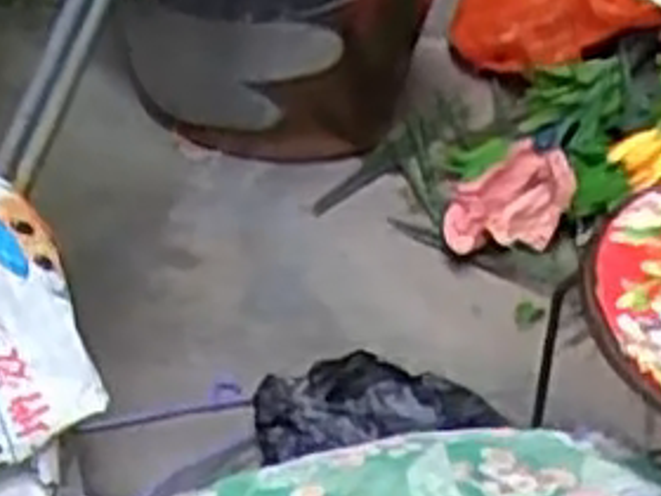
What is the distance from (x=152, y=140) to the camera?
1.46 m

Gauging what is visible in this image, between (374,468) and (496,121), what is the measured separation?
78.6cm

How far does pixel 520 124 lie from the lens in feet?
5.12

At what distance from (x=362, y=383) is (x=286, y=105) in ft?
1.20

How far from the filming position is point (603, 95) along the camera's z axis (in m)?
1.54

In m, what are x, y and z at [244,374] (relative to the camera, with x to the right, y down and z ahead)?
(-0.074, 0.109, 1.268)

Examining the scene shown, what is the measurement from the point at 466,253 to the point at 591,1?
0.37 metres

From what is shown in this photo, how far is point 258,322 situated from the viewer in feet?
4.18

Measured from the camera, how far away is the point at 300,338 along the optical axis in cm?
127.0

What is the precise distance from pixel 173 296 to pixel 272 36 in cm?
25.7

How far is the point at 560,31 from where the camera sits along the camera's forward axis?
156.8 cm

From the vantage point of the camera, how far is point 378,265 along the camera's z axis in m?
1.33

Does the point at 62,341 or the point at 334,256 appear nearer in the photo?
the point at 62,341

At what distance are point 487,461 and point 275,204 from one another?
64.8cm

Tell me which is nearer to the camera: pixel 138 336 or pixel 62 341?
pixel 62 341

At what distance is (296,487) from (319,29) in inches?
24.34

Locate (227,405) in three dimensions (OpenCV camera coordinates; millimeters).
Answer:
(-82, 125, 1170)

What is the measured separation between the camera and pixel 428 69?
5.188 feet

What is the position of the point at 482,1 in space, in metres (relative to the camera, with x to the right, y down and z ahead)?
(0.159, -0.261, 1.591)

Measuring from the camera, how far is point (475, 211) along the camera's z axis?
136.7 cm
